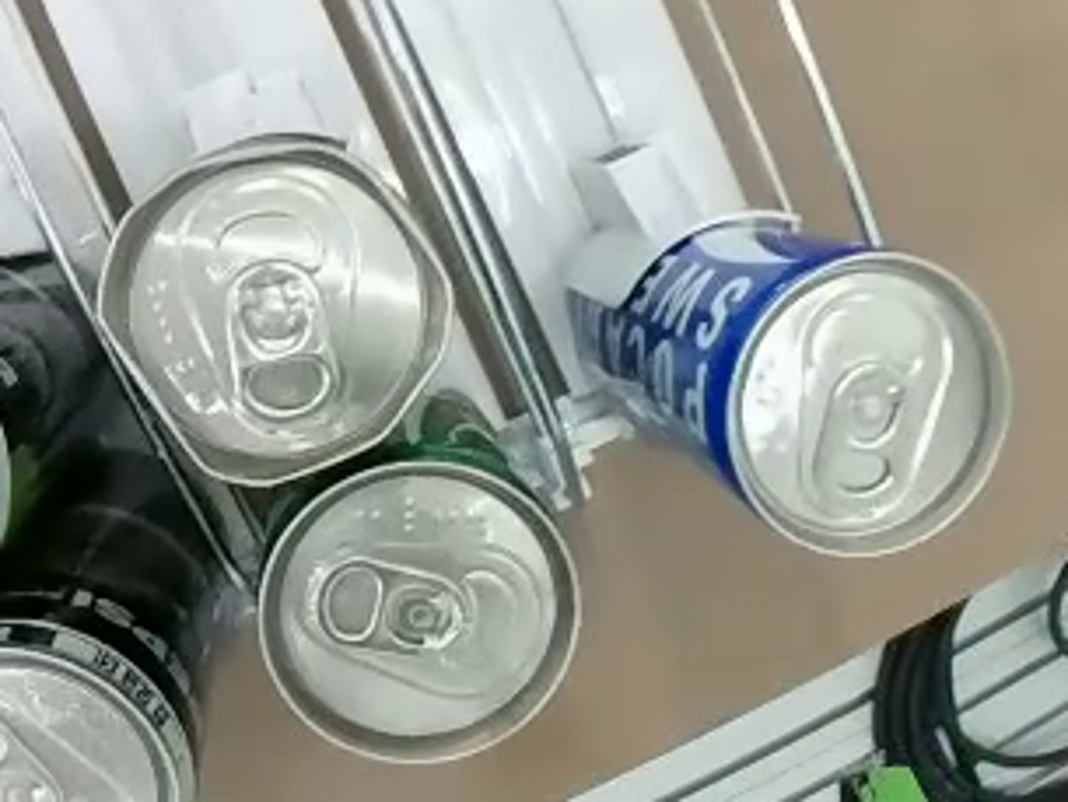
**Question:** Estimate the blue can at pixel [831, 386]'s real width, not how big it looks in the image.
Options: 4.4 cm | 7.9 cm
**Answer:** 4.4 cm

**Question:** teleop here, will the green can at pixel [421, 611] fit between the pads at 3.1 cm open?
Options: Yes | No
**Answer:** No

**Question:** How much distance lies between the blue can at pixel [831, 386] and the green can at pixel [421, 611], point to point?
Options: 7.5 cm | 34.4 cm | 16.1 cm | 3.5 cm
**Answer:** 7.5 cm

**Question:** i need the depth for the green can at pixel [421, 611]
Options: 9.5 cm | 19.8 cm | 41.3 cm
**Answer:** 19.8 cm

